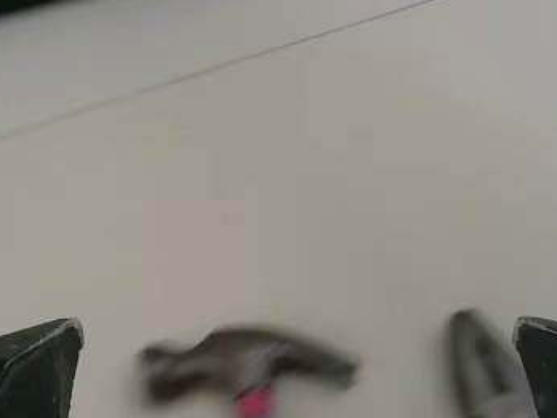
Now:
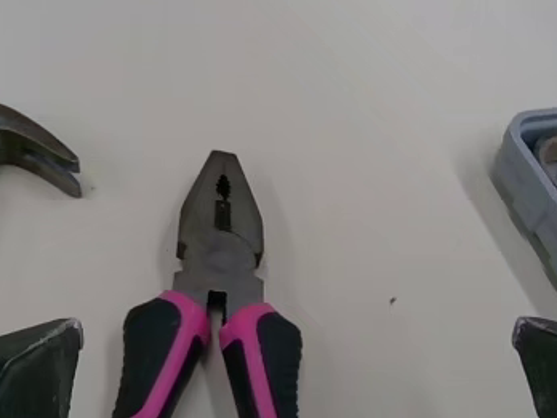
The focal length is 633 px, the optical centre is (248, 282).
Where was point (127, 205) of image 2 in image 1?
[397, 386]
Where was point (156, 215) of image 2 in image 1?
[426, 388]
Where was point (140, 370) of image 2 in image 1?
out of view
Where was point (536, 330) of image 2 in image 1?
on the gripper
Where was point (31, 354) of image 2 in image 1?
on the gripper
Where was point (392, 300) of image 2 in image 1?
out of view
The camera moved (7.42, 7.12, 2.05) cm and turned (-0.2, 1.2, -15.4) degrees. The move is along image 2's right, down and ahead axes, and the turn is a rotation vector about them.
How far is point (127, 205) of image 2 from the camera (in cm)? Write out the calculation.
In image 1: (397, 386)
Lens distortion: small
With the camera's turn undone = (397, 386) rotated by (0.2, -1.2, 15.4) degrees = (351, 417)
Parallax in x = 351 - 127 = 224 px
Pixels from centre = 351 - 248 = 103 px
Depth = (focal length * move right - pixels from centre * move ahead) / parallax = (633 * 7.42 - 103 * 2.05) / 224 = (4696.86 - 211.15) / 224 = 4485.71 / 224 = 20.0 cm
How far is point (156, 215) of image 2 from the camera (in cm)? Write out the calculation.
In image 1: (426, 388)
Lens distortion: small
With the camera's turn undone = (426, 388) rotated by (0.2, -1.2, 15.4) degrees = (378, 427)
Parallax in x = 378 - 156 = 222 px
Pixels from centre = 378 - 248 = 130 px
Depth = (focal length * move right - pixels from centre * move ahead) / parallax = (633 * 7.42 - 130 * 2.05) / 222 = (4696.86 - 266.5) / 222 = 4430.36 / 222 = 20.0 cm
